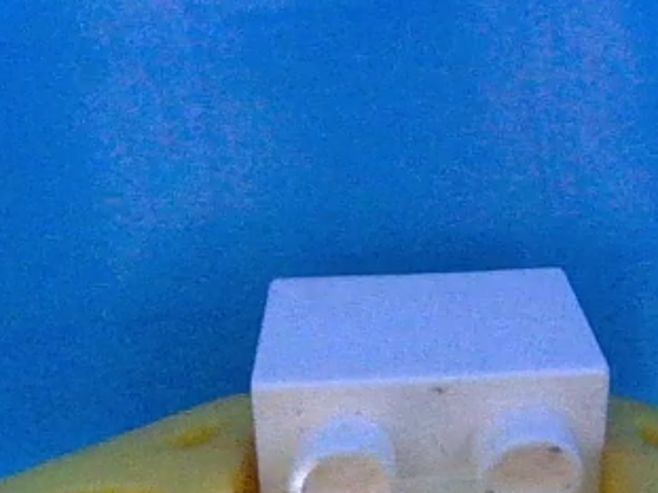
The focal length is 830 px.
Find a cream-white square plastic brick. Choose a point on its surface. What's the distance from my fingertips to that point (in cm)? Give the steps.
Where the fingertips would meet: pixel (424, 439), depth ≈ 9.3 cm
Cream-white square plastic brick: pixel (432, 407), depth ≈ 7.3 cm
Ahead = object depth - fingertip depth = 7.3 - 9.3 = -2.0 cm
Right of the fingertips ≈ 0.1 cm
Down from the fingertips ≈ -1.0 cm
Total distance = √(ahead² + right² + down²) = √((-2.0)² + 0.1² + (-1.0)²) = 2.2 cm
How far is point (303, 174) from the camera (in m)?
0.100
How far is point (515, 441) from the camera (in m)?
0.070
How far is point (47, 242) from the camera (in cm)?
9.9
